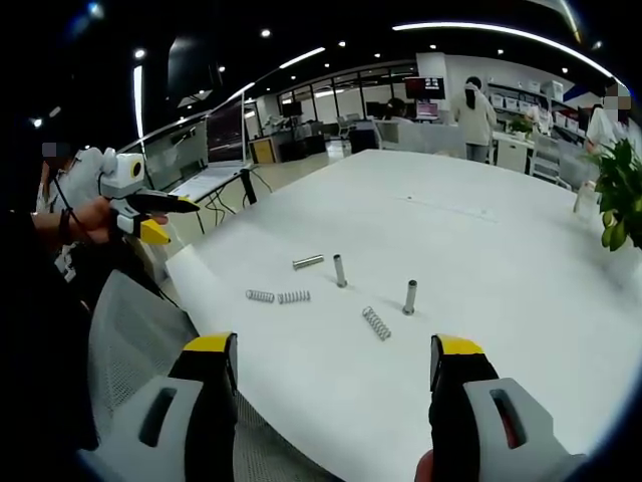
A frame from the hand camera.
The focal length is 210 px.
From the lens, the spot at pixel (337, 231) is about 0.47 meters away.
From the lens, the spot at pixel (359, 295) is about 0.32 meters away.
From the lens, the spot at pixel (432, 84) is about 2.28 meters away.
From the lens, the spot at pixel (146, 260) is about 1.69 meters away.
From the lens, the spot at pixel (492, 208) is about 0.45 meters away.
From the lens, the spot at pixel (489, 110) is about 1.52 meters away.
